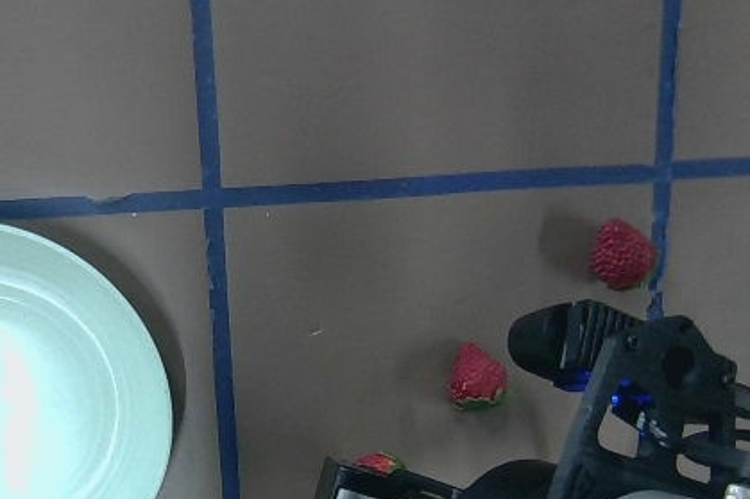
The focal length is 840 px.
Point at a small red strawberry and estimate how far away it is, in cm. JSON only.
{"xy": [623, 258], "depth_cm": 42.6}
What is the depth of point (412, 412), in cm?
46.5
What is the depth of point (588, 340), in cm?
29.1
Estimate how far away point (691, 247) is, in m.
0.46
